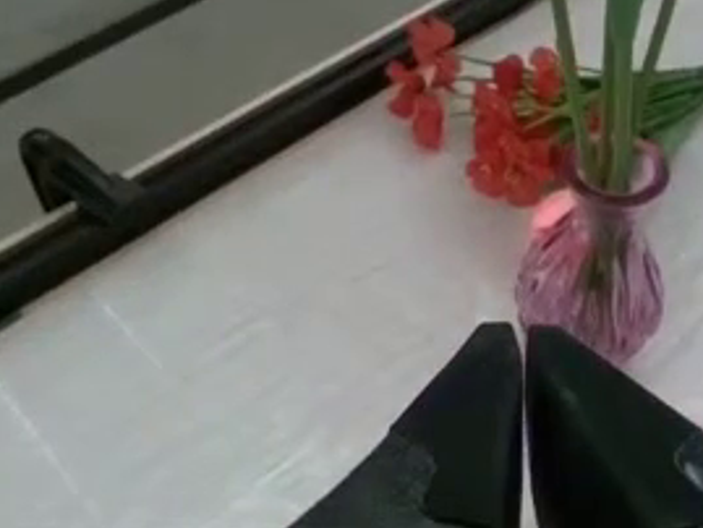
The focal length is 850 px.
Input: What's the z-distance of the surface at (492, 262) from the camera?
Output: 15.6 inches
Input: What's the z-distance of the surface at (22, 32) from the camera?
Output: 73.4 inches
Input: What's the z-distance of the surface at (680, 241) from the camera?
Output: 15.6 inches
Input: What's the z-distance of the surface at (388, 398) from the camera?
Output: 14.1 inches
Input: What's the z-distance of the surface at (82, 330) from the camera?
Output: 15.4 inches
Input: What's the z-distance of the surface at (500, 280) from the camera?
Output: 15.4 inches
